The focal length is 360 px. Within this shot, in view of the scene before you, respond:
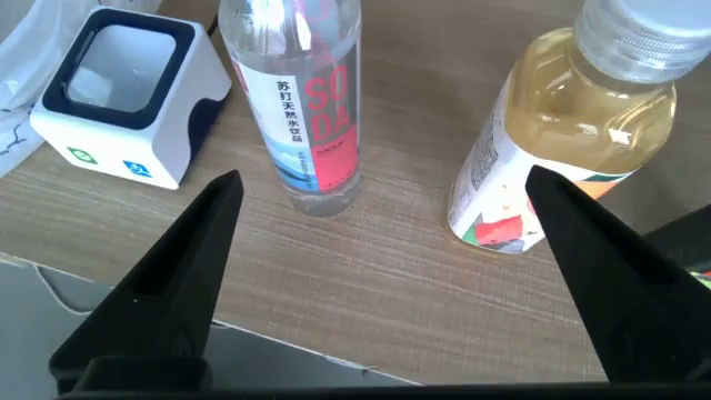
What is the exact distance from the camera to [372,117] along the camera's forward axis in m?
0.315

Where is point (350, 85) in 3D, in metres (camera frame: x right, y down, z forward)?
(-0.003, -0.054, 0.172)

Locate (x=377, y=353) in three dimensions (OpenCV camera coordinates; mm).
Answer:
(14, 104, 243)

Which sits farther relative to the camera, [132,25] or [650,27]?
[132,25]

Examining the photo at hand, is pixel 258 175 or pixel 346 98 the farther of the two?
pixel 258 175

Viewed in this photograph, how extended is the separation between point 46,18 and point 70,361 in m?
0.321

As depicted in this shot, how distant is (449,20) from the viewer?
1.161 ft

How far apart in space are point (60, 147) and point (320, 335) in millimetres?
240

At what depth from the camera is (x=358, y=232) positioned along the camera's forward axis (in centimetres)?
27.5

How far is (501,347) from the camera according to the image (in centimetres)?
24.1

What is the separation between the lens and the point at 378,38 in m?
0.347

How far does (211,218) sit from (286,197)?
7.25 inches

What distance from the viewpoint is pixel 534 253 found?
0.265 metres

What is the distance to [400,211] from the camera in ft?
0.922

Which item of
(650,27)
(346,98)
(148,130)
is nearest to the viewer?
(650,27)

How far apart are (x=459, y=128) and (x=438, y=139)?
22 millimetres

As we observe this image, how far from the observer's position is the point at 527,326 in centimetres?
24.6

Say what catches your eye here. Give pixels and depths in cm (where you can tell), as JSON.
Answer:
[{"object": "yellow drink bottle", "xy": [568, 132], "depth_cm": 14.9}, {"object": "white barcode scanner", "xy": [116, 95], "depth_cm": 26.2}, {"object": "clear soda bottle", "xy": [306, 100]}]
